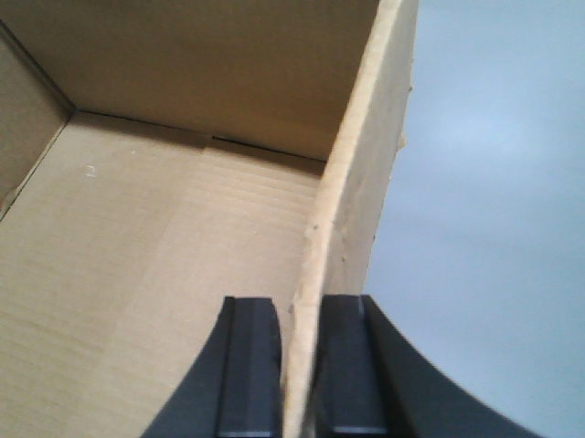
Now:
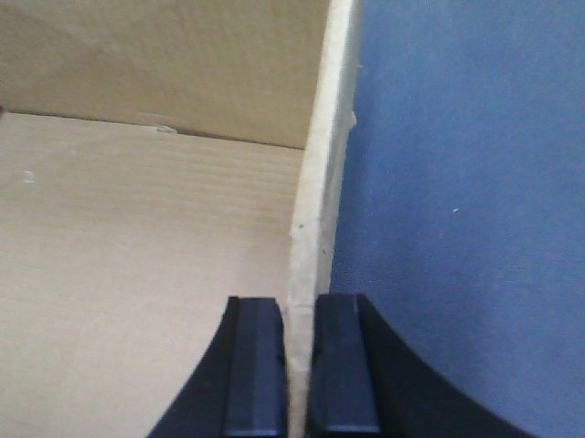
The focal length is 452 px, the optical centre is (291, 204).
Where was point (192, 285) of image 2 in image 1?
[279, 276]
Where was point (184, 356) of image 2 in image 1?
hidden
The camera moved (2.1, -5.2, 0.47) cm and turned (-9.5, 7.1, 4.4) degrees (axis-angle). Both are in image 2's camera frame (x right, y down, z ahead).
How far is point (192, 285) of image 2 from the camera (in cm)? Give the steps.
Same point in image 1: (279, 276)
Lens distortion: small
Corrected for the turn = (279, 276) rotated by (9.5, -7.1, -4.4) degrees = (226, 204)
Disparity in y = 204 − 285 = -81 px
Pixels from centre = 204 − 204 = 0 px
Depth = (focal length × move down − pixels from centre × move ahead) ÷ disparity = (452 × (-5.2) − 0 × 0.47) ÷ (-81) = (-2350.4 − 0) ÷ (-81) = -2350.4 ÷ (-81) = 29.0 cm
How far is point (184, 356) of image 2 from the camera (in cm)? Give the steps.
Same point in image 1: hidden, so can't triangulate
Estimated depth ≈ 27.2 cm
